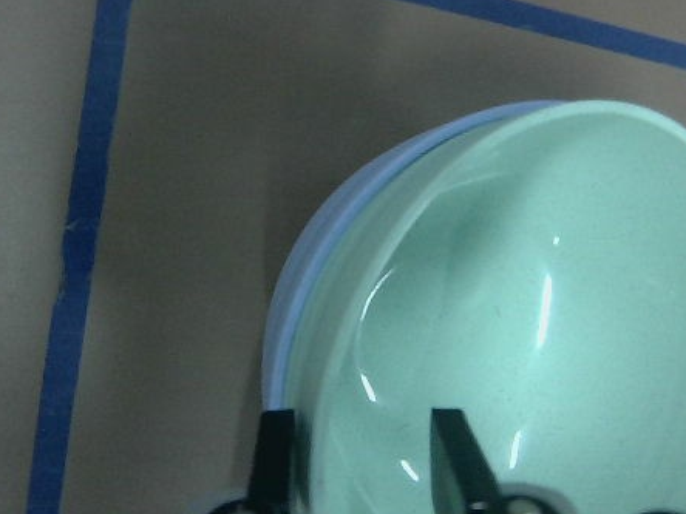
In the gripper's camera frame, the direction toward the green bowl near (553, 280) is up.
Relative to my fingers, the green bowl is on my right.
